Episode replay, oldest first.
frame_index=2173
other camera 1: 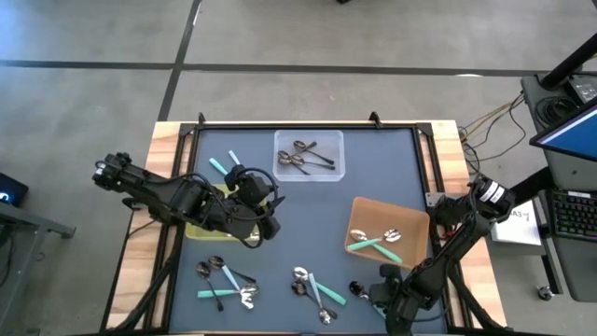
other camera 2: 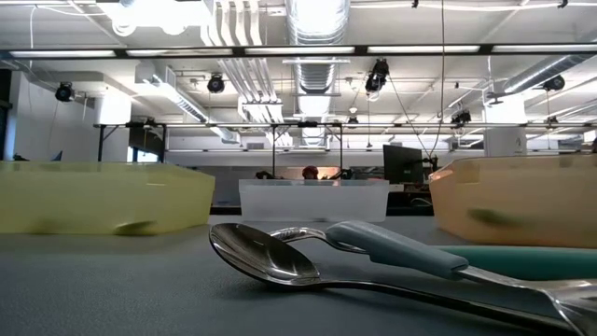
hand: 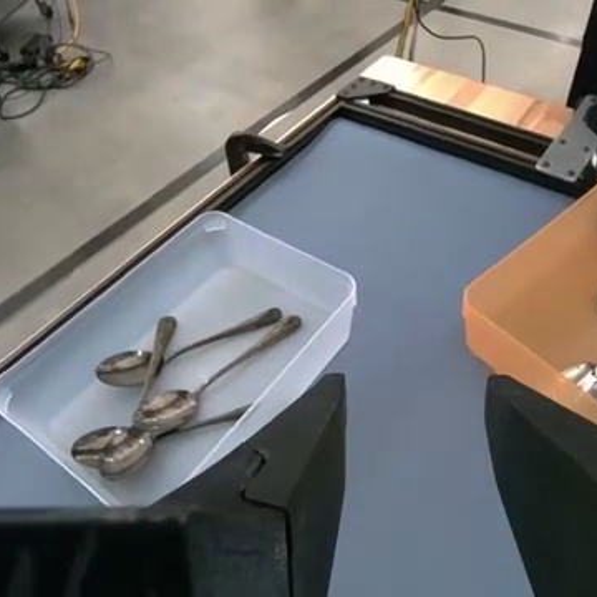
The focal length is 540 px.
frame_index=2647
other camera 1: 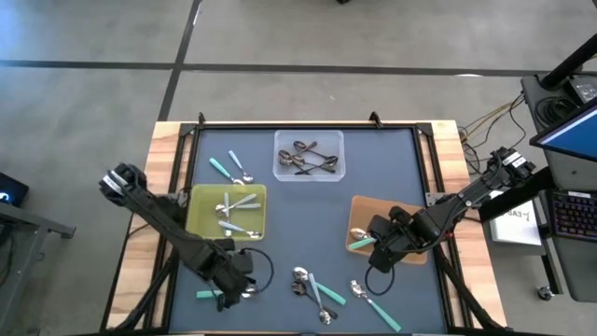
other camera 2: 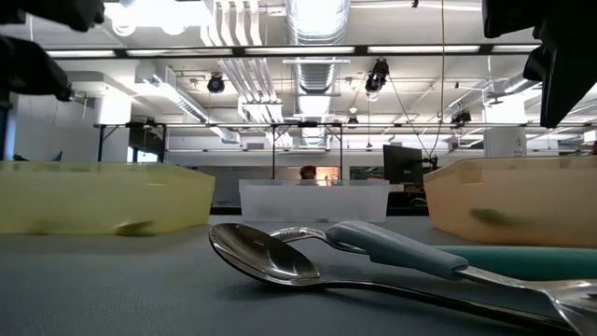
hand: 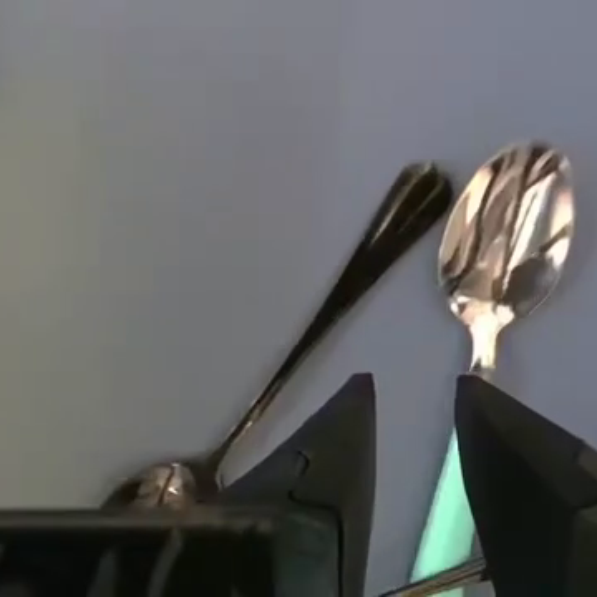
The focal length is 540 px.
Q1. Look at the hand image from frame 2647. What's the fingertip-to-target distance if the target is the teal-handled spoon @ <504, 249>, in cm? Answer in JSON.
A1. {"estimate_cm": 7.5}

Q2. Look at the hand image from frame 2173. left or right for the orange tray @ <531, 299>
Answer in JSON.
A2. {"estimate": "right"}

